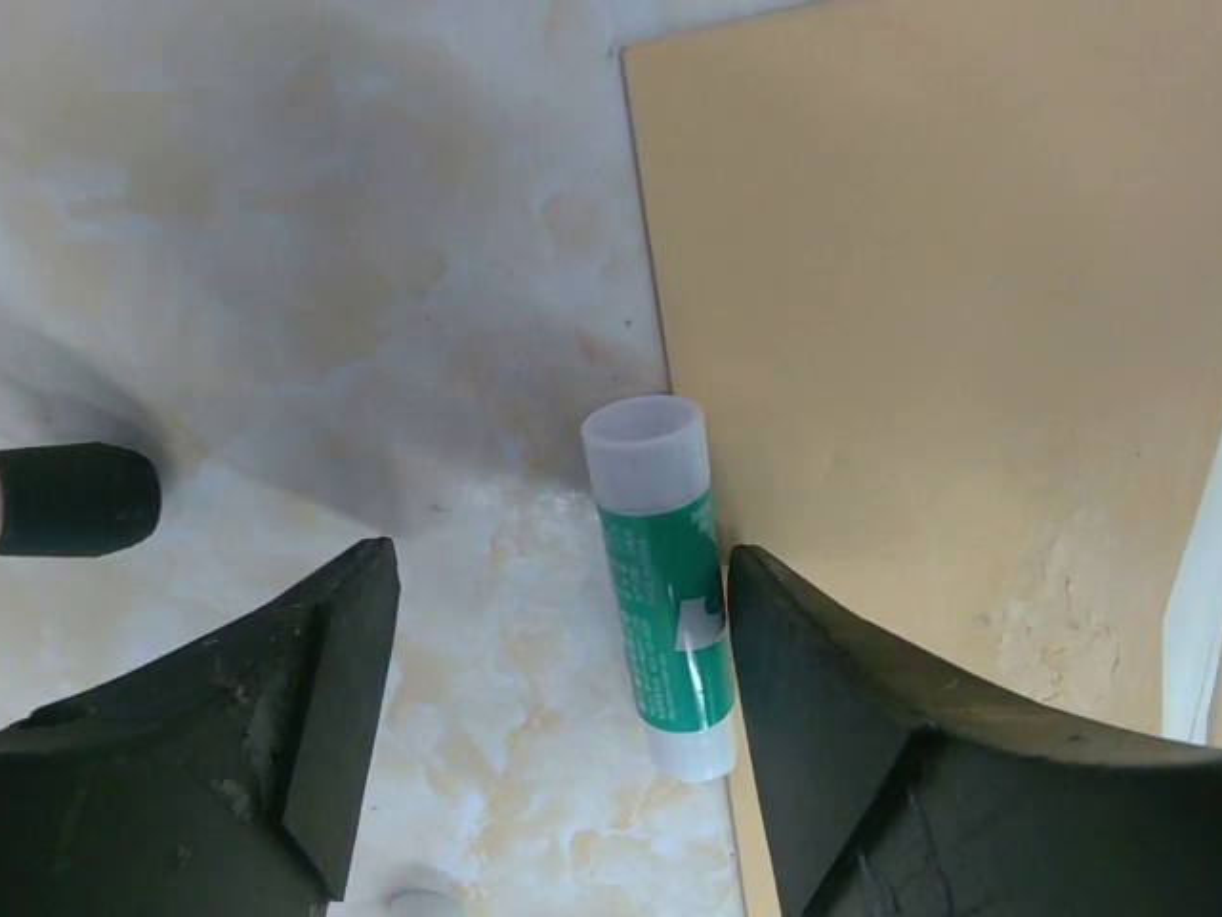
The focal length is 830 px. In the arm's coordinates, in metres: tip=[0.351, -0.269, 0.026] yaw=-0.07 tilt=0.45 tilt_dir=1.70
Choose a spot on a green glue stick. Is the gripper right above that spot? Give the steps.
Green glue stick: pixel (642, 430)
Going straight down, the gripper lands at: (561, 542)
Offset right in the image ≈ 0.013 m
Offset up in the image ≈ 0.029 m
Image right, in the arm's axes = (cos(yaw), sin(yaw)) = (cos(-0.07), sin(-0.07)) = (0.998, -0.070)
Image up, in the arm's axes = (-sin(yaw), cos(yaw)) = (0.070, 0.998)
Move = offset right × image right + offset up × image up = 0.013 × (0.998, -0.070) + 0.029 × (0.070, 0.998) = (0.015, 0.028) m
Goal = tip + move = (0.351, -0.269) + (0.015, 0.028) = (0.366, -0.241) m
Distance to move = √(0.015² + 0.028²) = 0.032 m
Lined up (within 0.02 m)? 0.032 ≥ 0.02, so no
